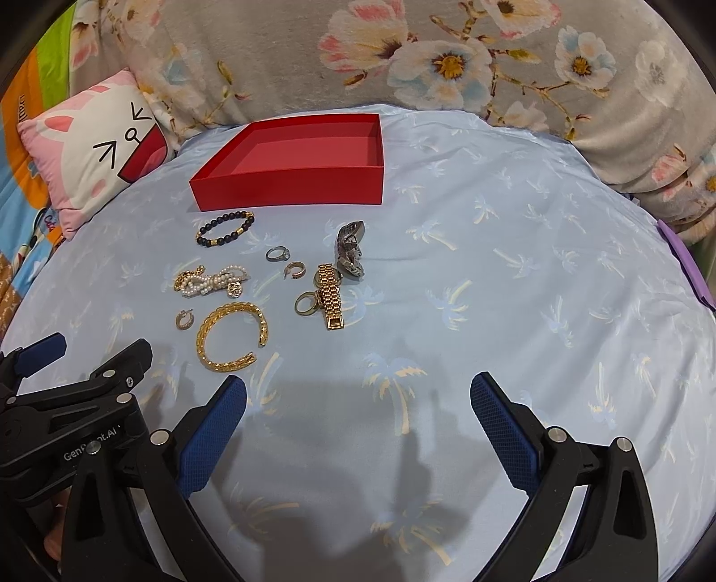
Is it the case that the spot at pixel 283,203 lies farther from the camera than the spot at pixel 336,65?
No
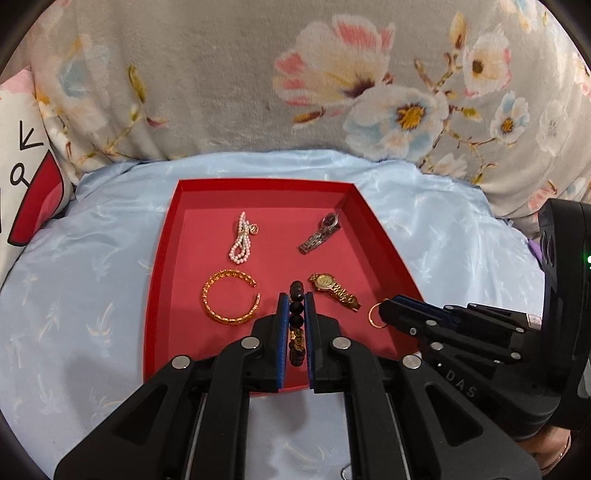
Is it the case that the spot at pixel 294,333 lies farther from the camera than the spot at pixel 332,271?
No
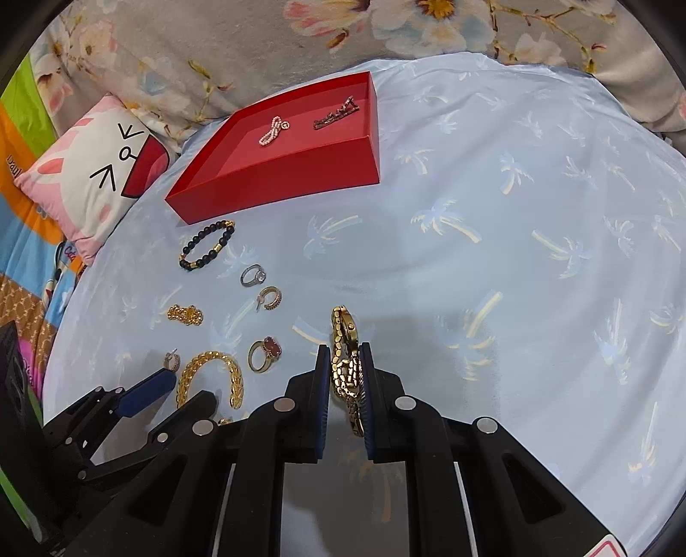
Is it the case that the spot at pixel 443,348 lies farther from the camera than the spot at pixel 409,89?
No
